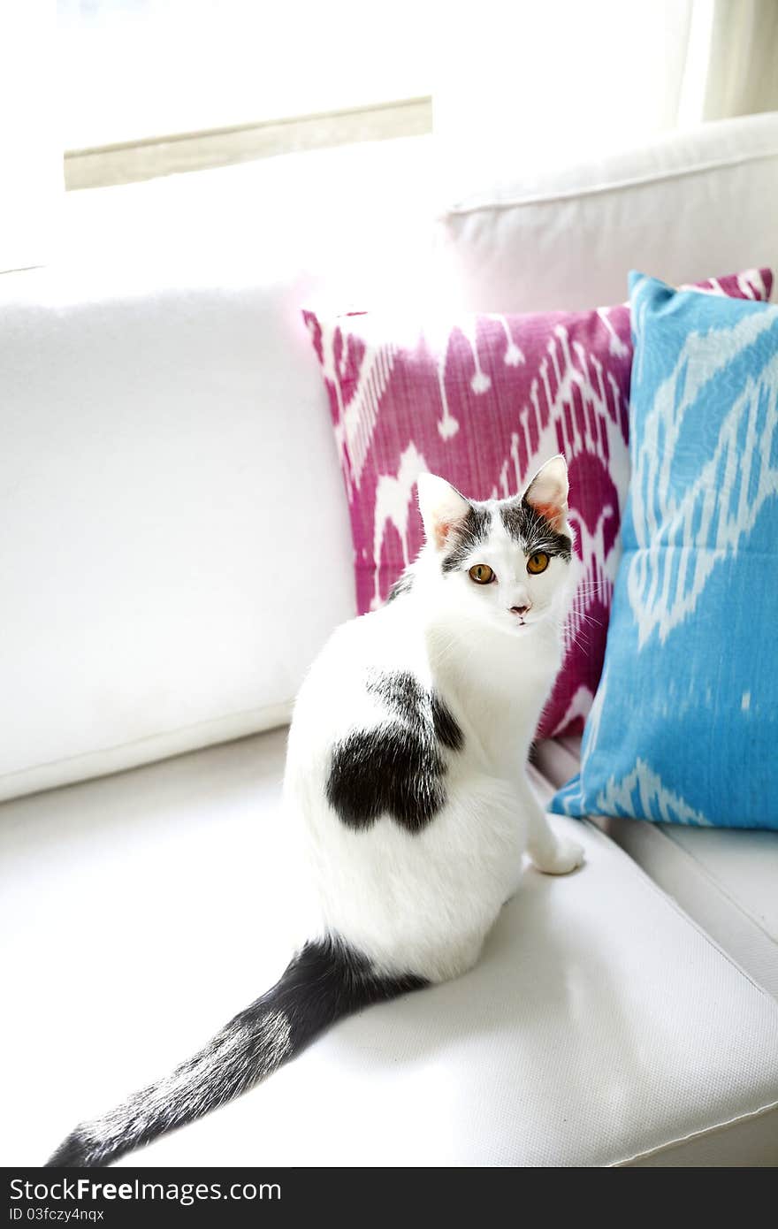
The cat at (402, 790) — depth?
~87.2 centimeters

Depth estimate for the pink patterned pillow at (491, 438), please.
~102.6 centimeters

